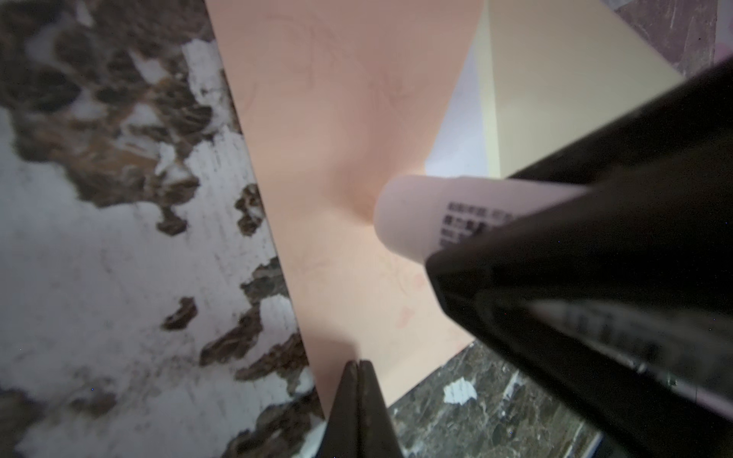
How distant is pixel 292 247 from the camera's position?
0.083 m

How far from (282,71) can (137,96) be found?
37mm

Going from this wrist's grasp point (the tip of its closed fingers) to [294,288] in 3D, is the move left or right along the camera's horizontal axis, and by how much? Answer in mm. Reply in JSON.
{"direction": "left", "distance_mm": 19}

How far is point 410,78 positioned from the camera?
97mm

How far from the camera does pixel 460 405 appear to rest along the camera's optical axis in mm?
134

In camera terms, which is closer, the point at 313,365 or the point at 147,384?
the point at 147,384

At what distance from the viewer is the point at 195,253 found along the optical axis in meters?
0.070

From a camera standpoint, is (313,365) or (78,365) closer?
(78,365)

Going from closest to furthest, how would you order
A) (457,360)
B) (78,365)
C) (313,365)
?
1. (78,365)
2. (313,365)
3. (457,360)

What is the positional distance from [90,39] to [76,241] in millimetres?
43

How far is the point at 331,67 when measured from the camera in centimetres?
8.3

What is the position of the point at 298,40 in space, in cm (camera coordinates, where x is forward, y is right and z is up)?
(7.7, -1.8, 5.3)

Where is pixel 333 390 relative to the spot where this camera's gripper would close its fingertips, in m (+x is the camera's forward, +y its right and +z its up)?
(0.001, -0.008, -0.005)

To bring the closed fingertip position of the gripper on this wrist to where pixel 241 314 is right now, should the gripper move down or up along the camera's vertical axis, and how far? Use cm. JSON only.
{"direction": "up", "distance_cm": 2.7}

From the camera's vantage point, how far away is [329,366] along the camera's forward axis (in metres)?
0.093

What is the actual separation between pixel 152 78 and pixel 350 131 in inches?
2.13

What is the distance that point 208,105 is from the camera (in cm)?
6.9

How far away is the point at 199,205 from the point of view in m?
0.070

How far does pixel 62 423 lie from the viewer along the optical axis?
6.0 cm

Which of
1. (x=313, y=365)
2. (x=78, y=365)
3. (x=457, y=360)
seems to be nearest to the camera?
(x=78, y=365)

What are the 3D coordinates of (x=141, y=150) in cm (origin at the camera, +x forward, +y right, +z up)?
(6.3, -5.3, 1.8)

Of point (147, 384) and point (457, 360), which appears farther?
point (457, 360)

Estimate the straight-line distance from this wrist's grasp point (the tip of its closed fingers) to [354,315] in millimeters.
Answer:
21

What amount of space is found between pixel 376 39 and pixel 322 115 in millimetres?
33

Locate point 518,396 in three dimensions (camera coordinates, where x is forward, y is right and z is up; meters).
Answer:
(0.162, 0.102, -0.099)
